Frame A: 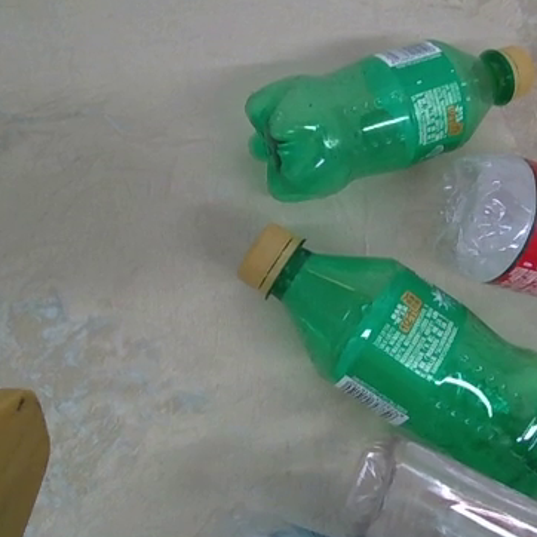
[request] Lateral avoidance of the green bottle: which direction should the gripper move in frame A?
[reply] left
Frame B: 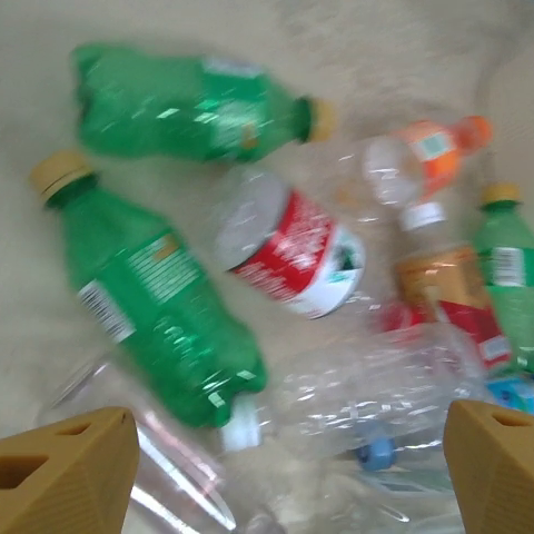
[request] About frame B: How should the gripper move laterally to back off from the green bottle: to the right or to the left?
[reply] right
